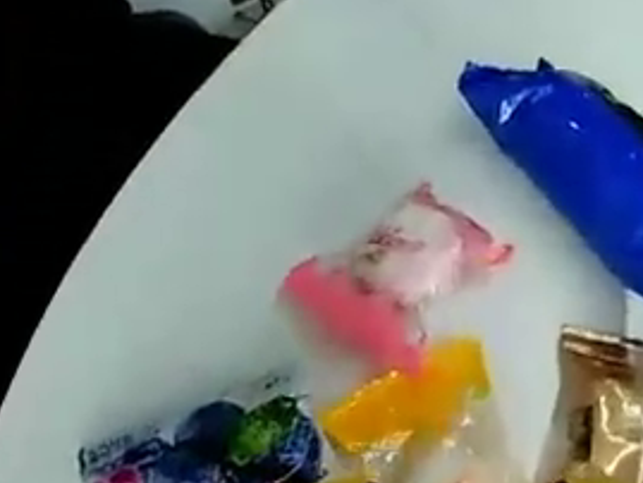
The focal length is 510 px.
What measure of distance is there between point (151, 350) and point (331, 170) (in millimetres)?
98

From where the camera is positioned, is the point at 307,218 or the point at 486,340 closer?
the point at 486,340

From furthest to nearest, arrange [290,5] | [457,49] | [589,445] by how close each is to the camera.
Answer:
[290,5] > [457,49] > [589,445]

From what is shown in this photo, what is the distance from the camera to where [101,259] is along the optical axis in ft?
0.628

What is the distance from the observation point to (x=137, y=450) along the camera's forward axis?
0.145 metres

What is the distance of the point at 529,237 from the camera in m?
0.178

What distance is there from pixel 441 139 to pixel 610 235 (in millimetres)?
85

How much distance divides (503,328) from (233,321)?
9.3cm

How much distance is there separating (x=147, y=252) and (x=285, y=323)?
0.065 metres

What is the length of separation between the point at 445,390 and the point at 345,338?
0.036 meters

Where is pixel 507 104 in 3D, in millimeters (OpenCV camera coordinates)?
(67, -52, 172)

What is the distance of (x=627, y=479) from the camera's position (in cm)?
11.5

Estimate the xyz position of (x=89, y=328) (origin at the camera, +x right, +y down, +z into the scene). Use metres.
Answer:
(-0.091, 0.031, 0.177)

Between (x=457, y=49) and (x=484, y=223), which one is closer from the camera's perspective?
(x=484, y=223)

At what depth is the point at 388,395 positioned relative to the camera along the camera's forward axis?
14.1 centimetres

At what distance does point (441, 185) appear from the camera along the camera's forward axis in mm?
194

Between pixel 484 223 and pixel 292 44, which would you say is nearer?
pixel 484 223

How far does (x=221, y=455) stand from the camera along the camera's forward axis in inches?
5.35

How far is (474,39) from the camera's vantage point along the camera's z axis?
0.795 ft

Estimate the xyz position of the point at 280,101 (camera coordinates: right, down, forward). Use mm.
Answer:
(-21, -63, 225)

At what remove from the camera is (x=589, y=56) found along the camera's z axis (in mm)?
233

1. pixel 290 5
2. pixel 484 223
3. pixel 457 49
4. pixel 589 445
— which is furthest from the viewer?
pixel 290 5

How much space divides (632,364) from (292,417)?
11.2 cm
